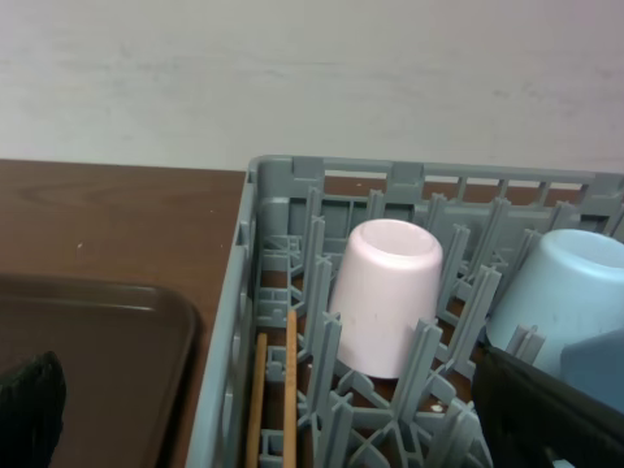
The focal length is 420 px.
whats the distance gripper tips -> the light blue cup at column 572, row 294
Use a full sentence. The light blue cup at column 572, row 294 sits 23.5 centimeters from the gripper's fingertips.
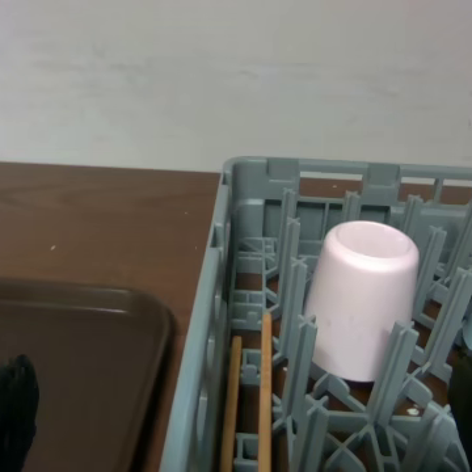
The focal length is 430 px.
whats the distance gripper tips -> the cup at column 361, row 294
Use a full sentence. The cup at column 361, row 294 sits 16.5 centimeters from the gripper's fingertips.
